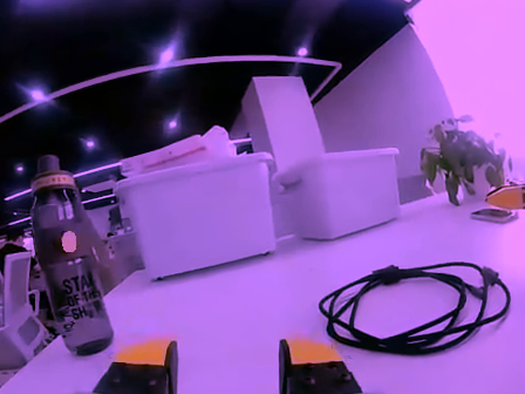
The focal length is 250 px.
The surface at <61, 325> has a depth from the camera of 18.6 cm.
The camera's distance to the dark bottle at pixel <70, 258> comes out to 21.0 cm.
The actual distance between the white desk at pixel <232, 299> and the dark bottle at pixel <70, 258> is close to 24.6 cm.
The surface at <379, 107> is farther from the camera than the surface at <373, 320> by 278.7 cm.
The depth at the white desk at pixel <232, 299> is 36.1 cm.
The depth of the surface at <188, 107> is 383.3 cm.
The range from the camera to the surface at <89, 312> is 21.1 cm.
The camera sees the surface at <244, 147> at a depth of 540.8 cm.
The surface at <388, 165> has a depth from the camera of 76.3 cm.
